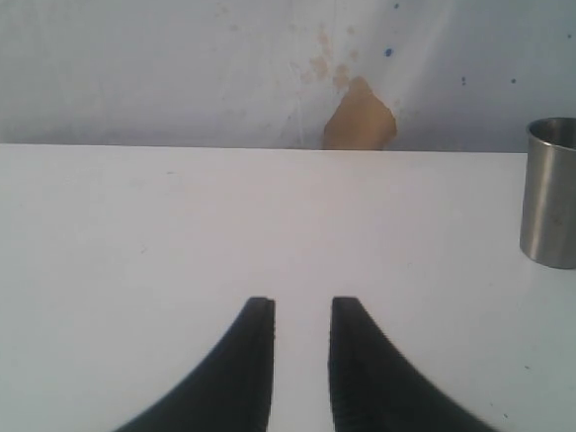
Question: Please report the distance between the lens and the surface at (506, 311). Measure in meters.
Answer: approximately 0.400 m

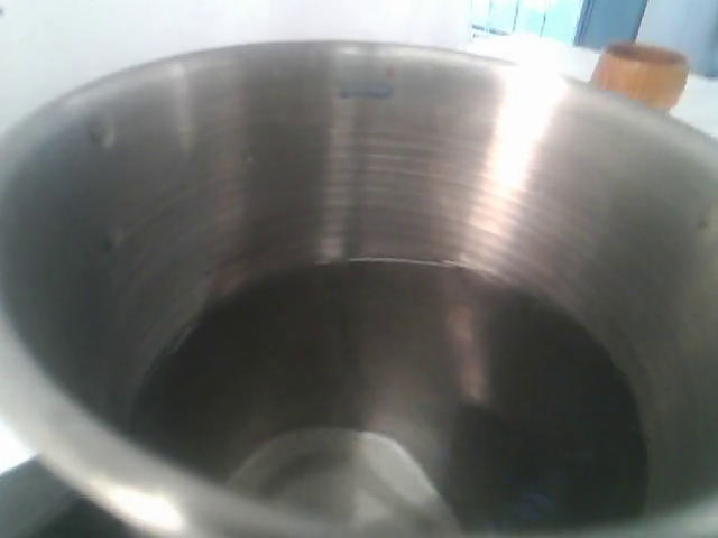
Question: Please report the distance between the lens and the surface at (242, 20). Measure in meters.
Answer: approximately 0.548 m

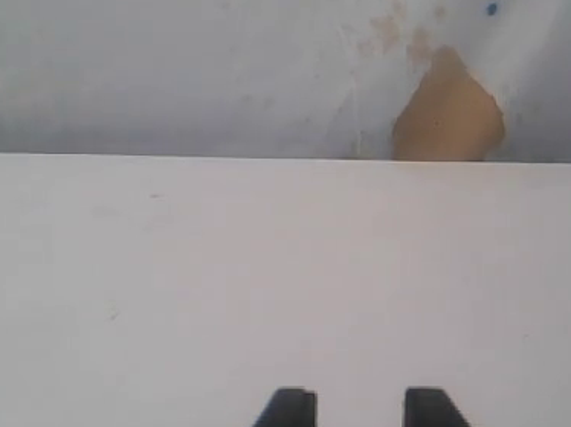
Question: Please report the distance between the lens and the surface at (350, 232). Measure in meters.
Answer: approximately 0.588 m

